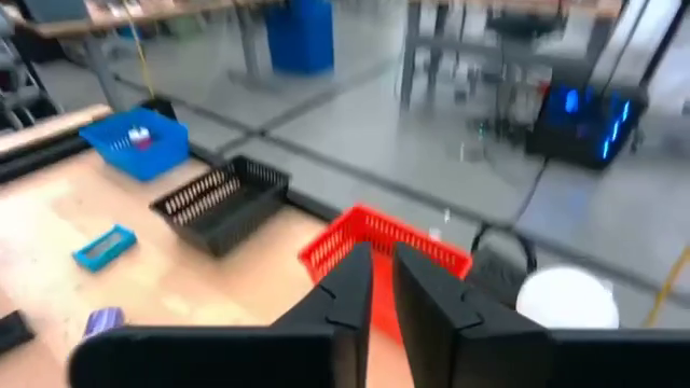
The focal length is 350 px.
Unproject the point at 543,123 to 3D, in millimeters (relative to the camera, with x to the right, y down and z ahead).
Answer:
(1143, -427, 2012)

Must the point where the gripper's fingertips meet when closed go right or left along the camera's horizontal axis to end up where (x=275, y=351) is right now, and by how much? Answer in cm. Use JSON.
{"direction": "left", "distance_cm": 1.8}

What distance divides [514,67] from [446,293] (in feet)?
8.746

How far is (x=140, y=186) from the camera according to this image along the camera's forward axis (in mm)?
573

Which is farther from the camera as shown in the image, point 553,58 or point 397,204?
point 553,58

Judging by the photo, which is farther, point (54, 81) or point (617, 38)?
point (54, 81)

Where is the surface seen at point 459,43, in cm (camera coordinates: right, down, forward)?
(76.2, -103.4, 234.3)

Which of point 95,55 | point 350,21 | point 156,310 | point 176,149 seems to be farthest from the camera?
point 350,21

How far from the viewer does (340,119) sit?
254.4 cm

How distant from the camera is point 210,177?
54.1 centimetres

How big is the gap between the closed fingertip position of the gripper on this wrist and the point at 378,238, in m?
0.330

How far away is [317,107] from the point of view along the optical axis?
106.77 inches

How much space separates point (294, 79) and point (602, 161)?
7.933 feet

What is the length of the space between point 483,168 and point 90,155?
1872 millimetres

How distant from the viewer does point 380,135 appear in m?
2.351

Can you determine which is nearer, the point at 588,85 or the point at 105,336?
the point at 105,336

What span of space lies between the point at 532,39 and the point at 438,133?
34.15 inches

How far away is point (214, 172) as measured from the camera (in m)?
0.531

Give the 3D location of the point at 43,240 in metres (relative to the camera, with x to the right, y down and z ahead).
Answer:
(-0.419, 0.060, 0.477)

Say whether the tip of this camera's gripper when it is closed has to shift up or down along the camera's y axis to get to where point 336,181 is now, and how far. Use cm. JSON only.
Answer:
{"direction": "up", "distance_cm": 10.4}

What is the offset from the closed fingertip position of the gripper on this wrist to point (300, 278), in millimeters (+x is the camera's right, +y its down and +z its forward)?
(-67, 80, 313)

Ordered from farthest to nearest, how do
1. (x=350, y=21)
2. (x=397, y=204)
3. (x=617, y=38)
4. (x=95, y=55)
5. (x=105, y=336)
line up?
(x=350, y=21) → (x=95, y=55) → (x=617, y=38) → (x=397, y=204) → (x=105, y=336)

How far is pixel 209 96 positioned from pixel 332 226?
2.874 m

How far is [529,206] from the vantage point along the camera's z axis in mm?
1755

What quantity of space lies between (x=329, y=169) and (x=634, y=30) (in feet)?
6.000

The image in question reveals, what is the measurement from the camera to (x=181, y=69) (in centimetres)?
340.6

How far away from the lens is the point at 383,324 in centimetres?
34.3
